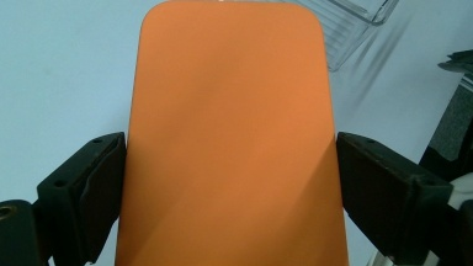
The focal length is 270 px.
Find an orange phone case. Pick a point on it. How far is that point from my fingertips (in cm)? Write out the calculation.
Where the fingertips would meet: at (236, 152), depth: about 11.2 cm
Orange phone case: at (229, 153), depth: about 8.6 cm
Ahead = object depth - fingertip depth = 8.6 - 11.2 = -2.6 cm
Right of the fingertips: about -0.5 cm
Down from the fingertips: about 0.0 cm
Total distance = sqrt(ahead^2 + right^2 + down^2) = sqrt((-2.6)^2 + (-0.5)^2 + 0.0^2) = 2.6 cm
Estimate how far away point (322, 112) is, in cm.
9.1
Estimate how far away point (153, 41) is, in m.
0.098
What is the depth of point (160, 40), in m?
0.098
